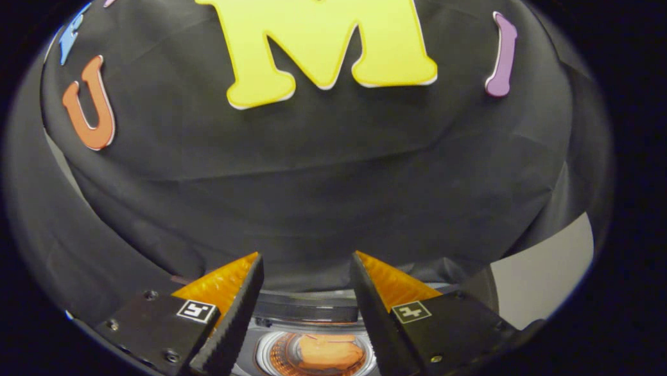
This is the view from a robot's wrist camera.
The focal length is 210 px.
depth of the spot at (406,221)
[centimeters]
57.1 centimeters from the camera.
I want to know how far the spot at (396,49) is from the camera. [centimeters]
I'd say 24.2 centimeters.
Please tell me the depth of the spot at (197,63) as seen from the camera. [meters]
It's 0.221 meters away.
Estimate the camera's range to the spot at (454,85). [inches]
The spot at (454,85) sits about 12.1 inches away.
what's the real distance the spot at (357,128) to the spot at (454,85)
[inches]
Somewhere around 9.1 inches.
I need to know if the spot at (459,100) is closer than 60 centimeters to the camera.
Yes.
